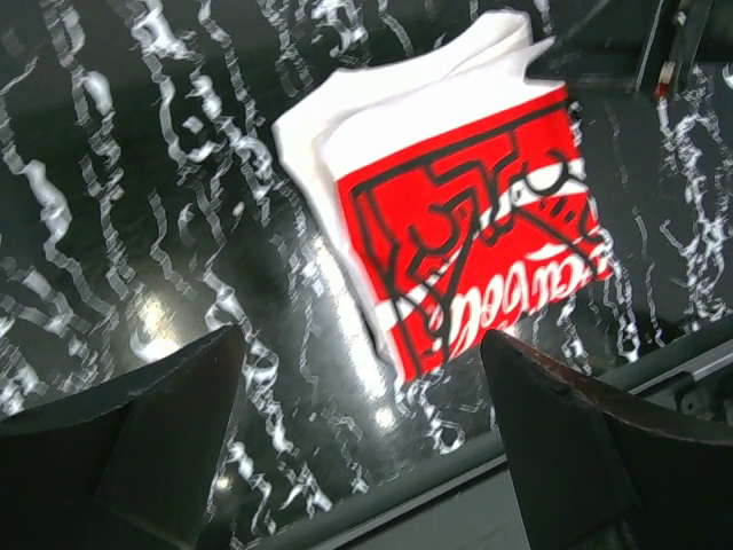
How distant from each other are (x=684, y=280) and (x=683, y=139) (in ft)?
0.467

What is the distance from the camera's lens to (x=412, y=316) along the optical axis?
13.96 inches

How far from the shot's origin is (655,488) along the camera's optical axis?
0.202ft

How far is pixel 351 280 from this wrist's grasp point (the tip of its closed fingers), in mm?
213

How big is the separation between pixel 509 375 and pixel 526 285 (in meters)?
0.278

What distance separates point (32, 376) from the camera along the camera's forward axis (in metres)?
0.309

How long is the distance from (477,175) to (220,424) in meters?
0.293

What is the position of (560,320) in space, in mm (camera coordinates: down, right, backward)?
(39, 182, -420)

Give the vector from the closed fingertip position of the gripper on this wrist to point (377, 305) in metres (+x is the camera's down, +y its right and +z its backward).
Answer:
(0.001, 0.009, -0.200)

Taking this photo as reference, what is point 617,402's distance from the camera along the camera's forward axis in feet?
0.277

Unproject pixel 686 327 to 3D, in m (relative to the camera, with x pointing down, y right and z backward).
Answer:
(0.050, 0.334, -0.463)

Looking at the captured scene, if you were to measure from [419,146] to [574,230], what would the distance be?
0.164 metres

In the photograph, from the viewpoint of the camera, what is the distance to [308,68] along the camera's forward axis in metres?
0.342

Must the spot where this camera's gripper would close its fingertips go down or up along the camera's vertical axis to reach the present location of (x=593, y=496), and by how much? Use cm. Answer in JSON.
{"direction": "down", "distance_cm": 1.9}

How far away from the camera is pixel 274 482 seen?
0.360m

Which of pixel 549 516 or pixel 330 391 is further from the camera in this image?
pixel 330 391

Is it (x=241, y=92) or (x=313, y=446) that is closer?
(x=241, y=92)

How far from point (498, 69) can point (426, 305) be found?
201 mm

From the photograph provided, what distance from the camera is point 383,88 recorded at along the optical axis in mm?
352

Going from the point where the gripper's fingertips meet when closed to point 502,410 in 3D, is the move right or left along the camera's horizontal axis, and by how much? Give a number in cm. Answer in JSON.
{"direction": "right", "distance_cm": 4.1}

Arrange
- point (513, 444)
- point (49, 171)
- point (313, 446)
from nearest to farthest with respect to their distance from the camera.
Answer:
1. point (513, 444)
2. point (49, 171)
3. point (313, 446)

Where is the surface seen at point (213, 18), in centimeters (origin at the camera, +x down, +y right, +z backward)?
(-18.9, -11.2, -32.2)

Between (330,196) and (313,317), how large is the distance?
97mm

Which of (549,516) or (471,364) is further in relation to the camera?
(471,364)

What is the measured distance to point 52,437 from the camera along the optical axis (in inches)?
2.31

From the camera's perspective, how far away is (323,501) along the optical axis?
14.68 inches

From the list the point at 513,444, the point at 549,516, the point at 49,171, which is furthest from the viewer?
the point at 49,171
